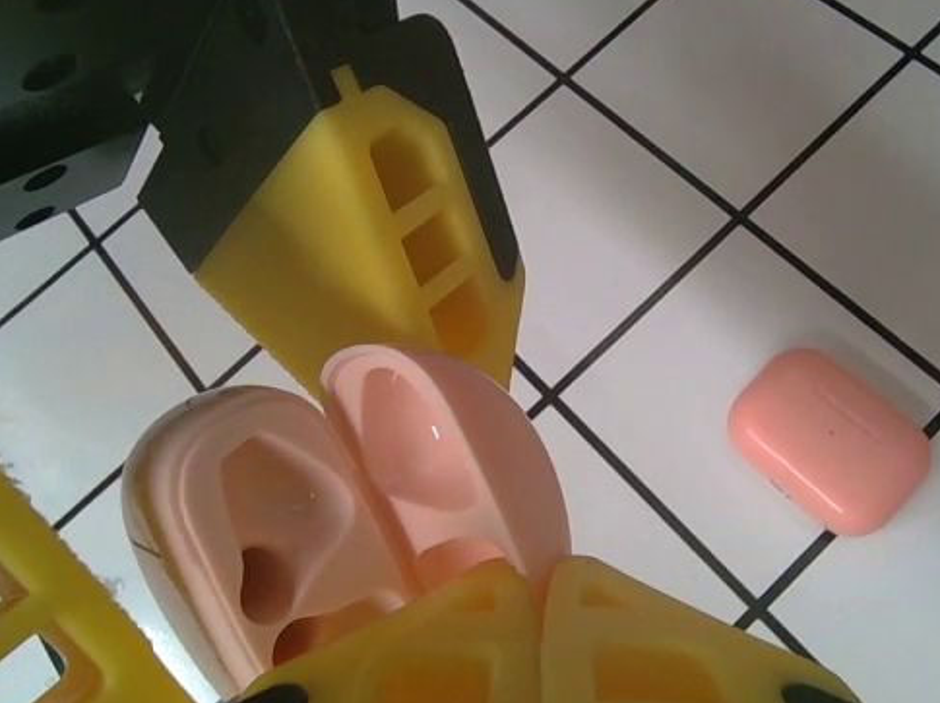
If you measured both the closed coral case at pixel x=830, y=440 and the lid, which would turn out narrower?
Answer: the lid
Centring the closed coral case at pixel x=830, y=440 horizontally in the frame: does it need to travel right or left?
Answer: left
depth check: moving the closed coral case at pixel x=830, y=440 to the lid, does it go closer to the camera or farther from it?
Answer: closer
Keeping the lid where it is, which way must the closed coral case at pixel x=830, y=440 be moved to reach it, right or left?
Answer: left
